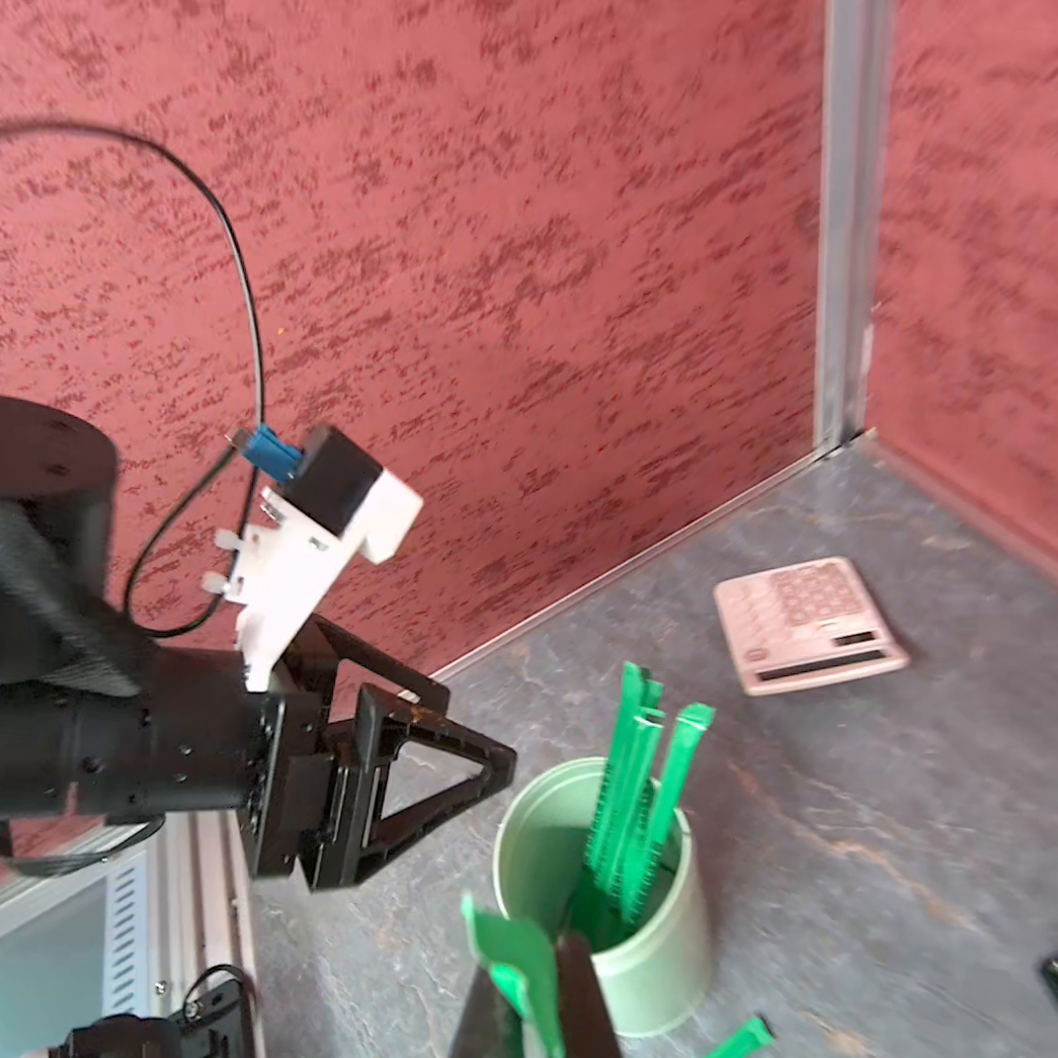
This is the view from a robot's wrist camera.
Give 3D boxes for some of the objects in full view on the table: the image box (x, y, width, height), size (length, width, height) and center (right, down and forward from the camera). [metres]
- white calculator: [714, 557, 196, 139]; [0.121, 0.116, 0.035]; [0.230, 0.083, 0.567] m

